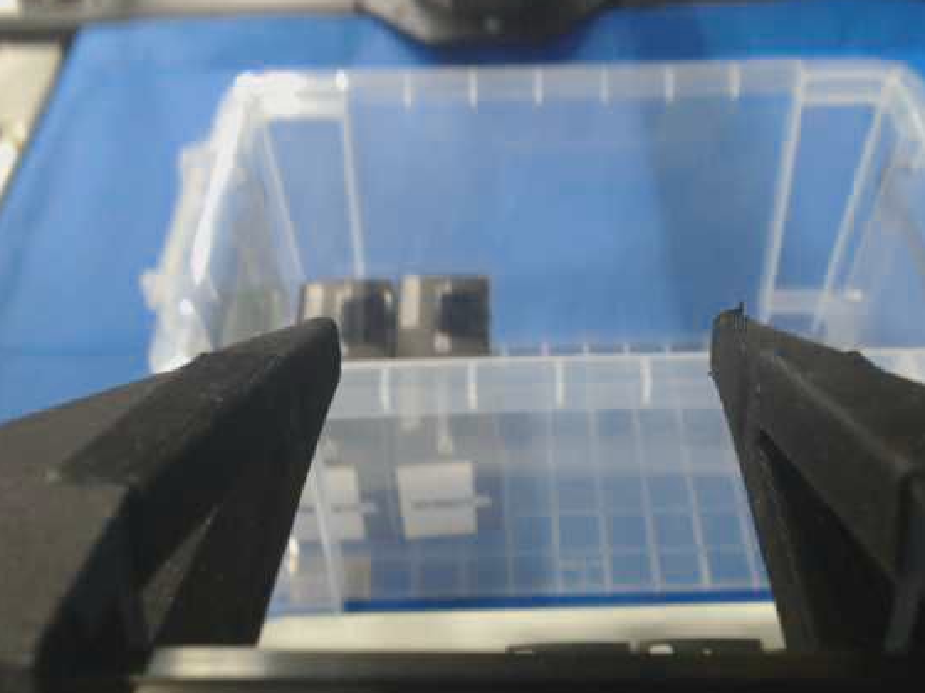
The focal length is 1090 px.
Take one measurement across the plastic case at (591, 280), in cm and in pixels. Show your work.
Physical size ≈ 23.6 cm
Edges: (585, 65), (600, 595)
Apparent size = sqrt((600 - 585)^2 + (595 - 65)^2) = 530 px
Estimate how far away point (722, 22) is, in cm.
75.1
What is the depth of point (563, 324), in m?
0.589
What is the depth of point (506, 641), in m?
0.419
